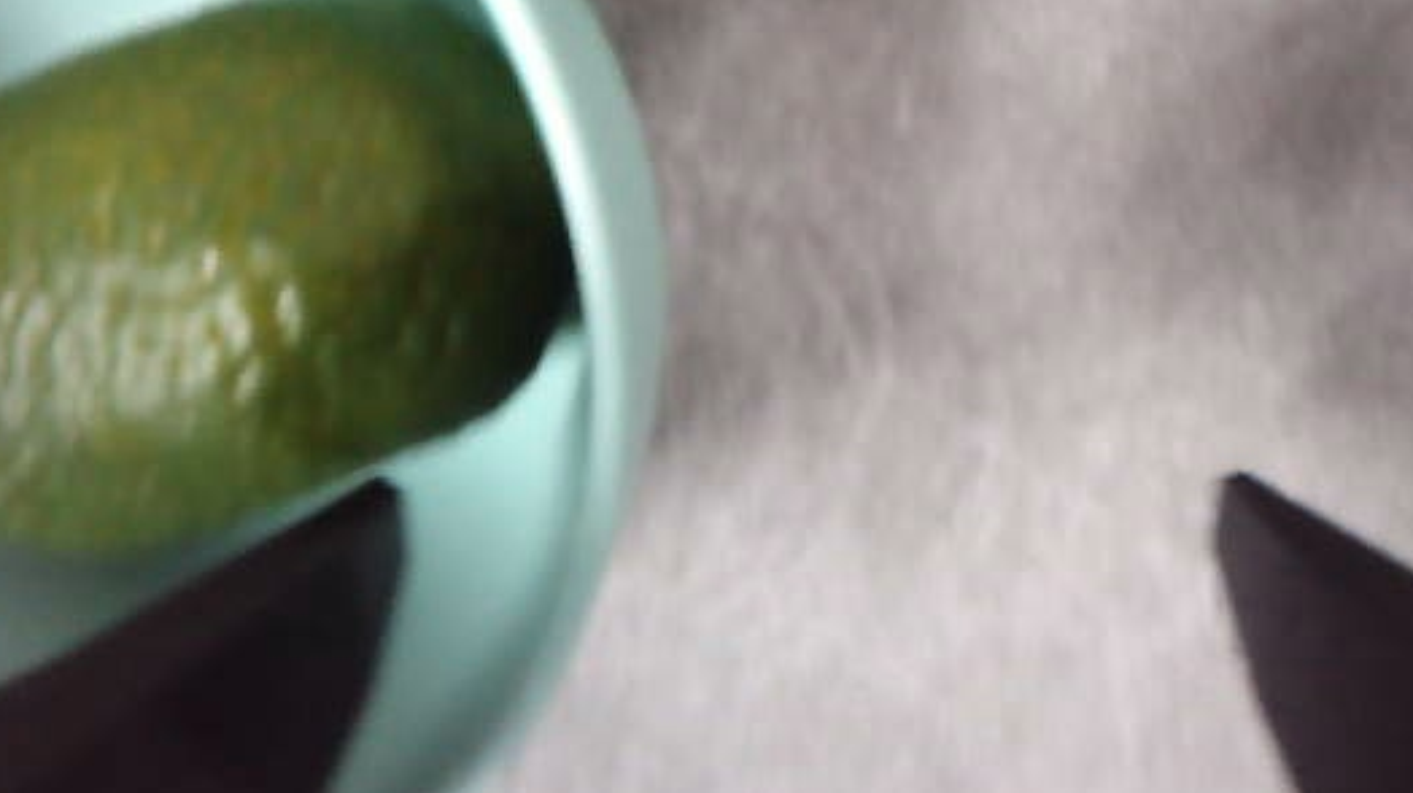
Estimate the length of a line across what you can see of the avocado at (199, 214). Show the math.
Real span ≈ 4.2 cm
Endpoints: (137, 38), (296, 491)
Span in the image = sqrt((296 - 137)^2 + (491 - 38)^2) = 480 px
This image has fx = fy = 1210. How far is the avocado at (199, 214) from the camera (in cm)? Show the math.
Distance = focal length * real span / span in the image = 1210 * 4.2 / 480 = 10.6 cm
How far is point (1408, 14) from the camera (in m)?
0.129
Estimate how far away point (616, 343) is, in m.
0.087
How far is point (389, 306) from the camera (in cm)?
10.3
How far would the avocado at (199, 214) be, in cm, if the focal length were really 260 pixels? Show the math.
Distance = focal length * real span / span in the image = 260 * 4.2 / 480 = 2.3 cm
